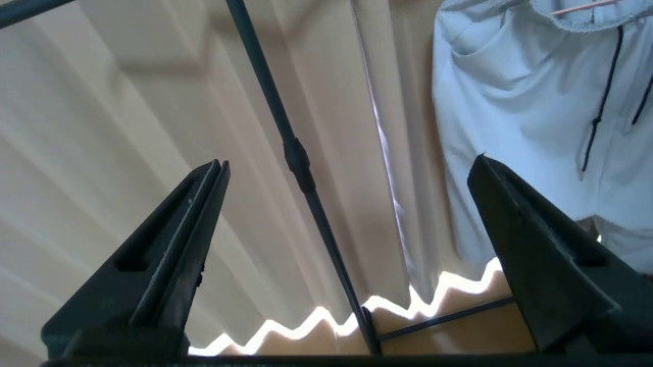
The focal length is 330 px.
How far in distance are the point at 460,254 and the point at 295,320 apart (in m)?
0.655

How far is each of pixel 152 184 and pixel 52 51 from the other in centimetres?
30.8

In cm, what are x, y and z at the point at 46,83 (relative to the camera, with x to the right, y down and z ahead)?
(-47.8, -17.5, 57.8)

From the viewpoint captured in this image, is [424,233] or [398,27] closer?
[398,27]

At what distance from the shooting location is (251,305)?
1164mm

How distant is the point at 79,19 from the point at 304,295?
97.8 centimetres

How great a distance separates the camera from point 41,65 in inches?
22.07

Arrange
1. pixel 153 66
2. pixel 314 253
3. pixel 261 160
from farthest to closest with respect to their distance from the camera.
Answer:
1. pixel 314 253
2. pixel 261 160
3. pixel 153 66

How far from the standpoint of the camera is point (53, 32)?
0.526m

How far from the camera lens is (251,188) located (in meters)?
0.807

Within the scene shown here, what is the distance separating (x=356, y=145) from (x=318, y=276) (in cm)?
53.1

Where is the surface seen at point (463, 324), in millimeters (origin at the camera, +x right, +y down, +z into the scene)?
(479, 472, 1091)

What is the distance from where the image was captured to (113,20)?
53.0cm

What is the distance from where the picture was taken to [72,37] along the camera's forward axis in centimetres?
53.5

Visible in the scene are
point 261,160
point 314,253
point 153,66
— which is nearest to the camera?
point 153,66

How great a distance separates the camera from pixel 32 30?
0.521 m

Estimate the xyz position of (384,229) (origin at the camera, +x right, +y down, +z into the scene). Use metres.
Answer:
(0.178, 0.130, 0.921)

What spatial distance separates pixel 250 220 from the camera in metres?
0.867

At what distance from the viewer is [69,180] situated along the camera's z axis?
0.702 meters

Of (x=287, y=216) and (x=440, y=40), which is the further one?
(x=287, y=216)

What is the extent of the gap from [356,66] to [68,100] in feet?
1.735

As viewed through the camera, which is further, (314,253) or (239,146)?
(314,253)

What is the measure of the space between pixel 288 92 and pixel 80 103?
1.264 feet
